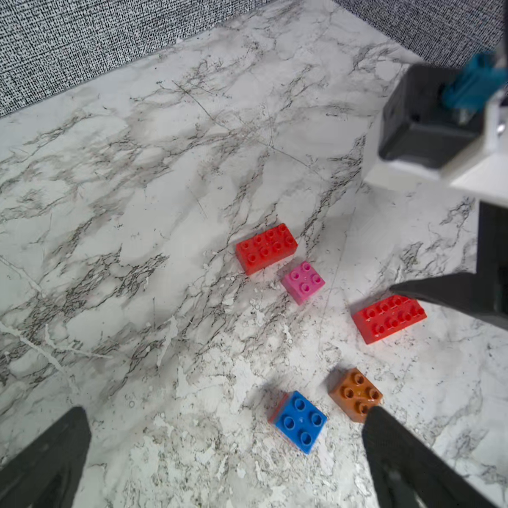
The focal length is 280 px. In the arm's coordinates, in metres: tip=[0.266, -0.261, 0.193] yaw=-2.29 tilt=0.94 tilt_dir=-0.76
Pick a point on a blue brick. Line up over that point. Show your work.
Blue brick: at (300, 420)
Spot straight below the gripper: (210, 415)
Offset right in the image ≈ 0.071 m
Offset up in the image ≈ -0.003 m
Image right, in the arm's axes = (cos(yaw), sin(yaw)) = (cos(-2.29), sin(-2.29)) = (-0.659, -0.752)
Image up, in the arm's axes = (-sin(yaw), cos(yaw)) = (0.752, -0.659)
Move = offset right × image right + offset up × image up = 0.071 × (-0.659, -0.752) + (-0.003) × (0.752, -0.659) = (-0.049, -0.051) m
New position = tip + move = (0.266, -0.261) + (-0.049, -0.051) = (0.217, -0.312) m
Distance to move = √((-0.049)² + (-0.051)²) = 0.071 m
Lined up to begin with (within 0.02 m)? 0.071 ≥ 0.02, so no
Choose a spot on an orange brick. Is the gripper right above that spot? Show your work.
Orange brick: at (357, 394)
Spot straight below the gripper: (210, 415)
Offset right in the image ≈ 0.129 m
Offset up in the image ≈ 0.016 m
Image right, in the arm's axes = (cos(yaw), sin(yaw)) = (cos(-2.29), sin(-2.29)) = (-0.659, -0.752)
Image up, in the arm's axes = (-sin(yaw), cos(yaw)) = (0.752, -0.659)
Move = offset right × image right + offset up × image up = 0.129 × (-0.659, -0.752) + 0.016 × (0.752, -0.659) = (-0.073, -0.108) m
New position = tip + move = (0.266, -0.261) + (-0.073, -0.108) = (0.193, -0.369) m
Distance to move = √((-0.073)² + (-0.108)²) = 0.130 m
Lined up (within 0.02 m)? 0.130 ≥ 0.02, so no
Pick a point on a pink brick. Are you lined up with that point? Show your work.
Pink brick: at (303, 281)
Spot straight below the gripper: (210, 415)
Offset right in the image ≈ 0.093 m
Offset up in the image ≈ 0.115 m
Image right, in the arm's axes = (cos(yaw), sin(yaw)) = (cos(-2.29), sin(-2.29)) = (-0.659, -0.752)
Image up, in the arm's axes = (-sin(yaw), cos(yaw)) = (0.752, -0.659)
Move = offset right × image right + offset up × image up = 0.093 × (-0.659, -0.752) + 0.115 × (0.752, -0.659) = (0.025, -0.146) m
New position = tip + move = (0.266, -0.261) + (0.025, -0.146) = (0.291, -0.407) m
Distance to move = √(0.025² + (-0.146)²) = 0.148 m
Lined up (within 0.02 m)? 0.148 ≥ 0.02, so no
